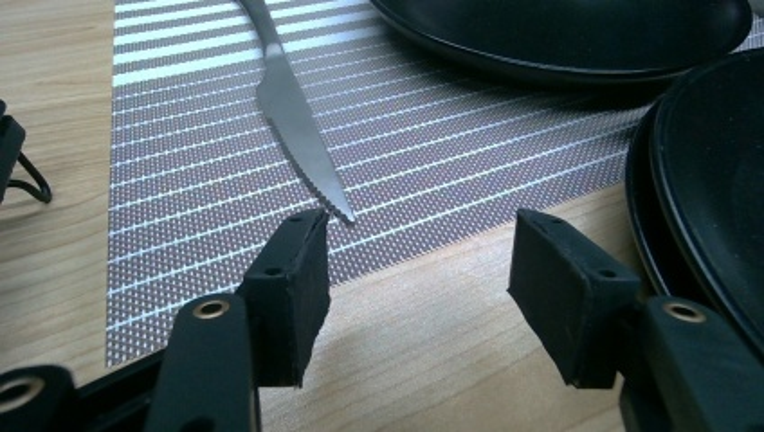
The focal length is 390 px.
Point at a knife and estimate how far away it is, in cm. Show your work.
Position in the image: (292, 112)
Endpoints: (267, 124), (309, 106)
Span in pixels = sqrt((309 - 267)^2 + (124 - 106)^2) = 46 px
Real span: about 2.1 cm
Distance from the camera = focal length * real span / span in pixels = 390 * 2.1 / 46 = 17.8 cm
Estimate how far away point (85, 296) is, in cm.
12.5
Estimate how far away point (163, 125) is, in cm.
17.8
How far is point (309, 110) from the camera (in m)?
0.19
